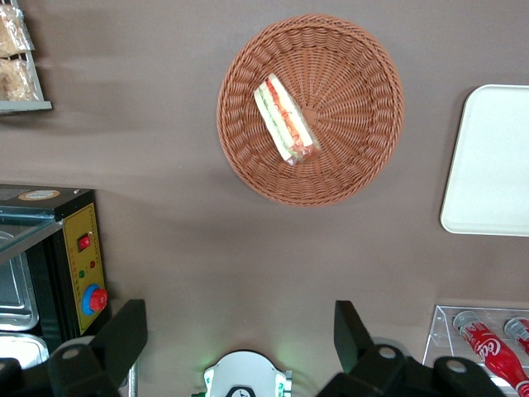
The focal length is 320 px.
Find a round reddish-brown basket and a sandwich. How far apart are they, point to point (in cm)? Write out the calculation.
Round reddish-brown basket: at (355, 107), depth ≈ 53.4 cm
Sandwich: at (285, 119), depth ≈ 46.8 cm
Gap in the image plane ≈ 12.7 cm
Depth gap = 53.4 - 46.8 = 6.6 cm
Total distance = √(gap in the image plane² + depth gap²) = √(12.7² + 6.6²) = 14.3 cm
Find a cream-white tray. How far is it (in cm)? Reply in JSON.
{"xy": [493, 161], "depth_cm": 56.7}
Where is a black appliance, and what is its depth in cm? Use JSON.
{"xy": [66, 256], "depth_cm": 53.5}
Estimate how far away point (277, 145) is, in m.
0.462
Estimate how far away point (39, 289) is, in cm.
53.4
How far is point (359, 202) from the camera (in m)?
0.603
